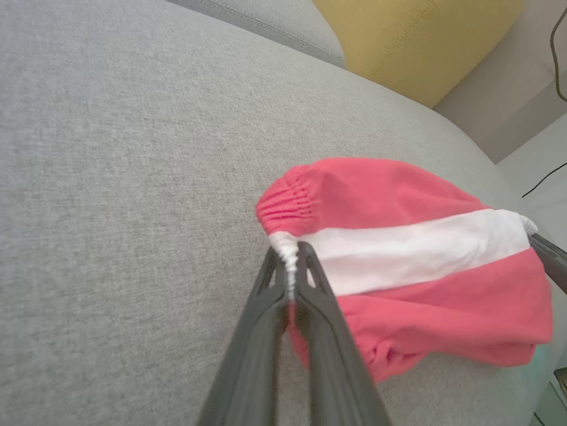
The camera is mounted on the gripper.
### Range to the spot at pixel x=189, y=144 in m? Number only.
0.165

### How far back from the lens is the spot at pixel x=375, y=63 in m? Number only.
0.670

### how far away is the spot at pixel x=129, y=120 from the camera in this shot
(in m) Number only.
0.154

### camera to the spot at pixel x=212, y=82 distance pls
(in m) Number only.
0.213

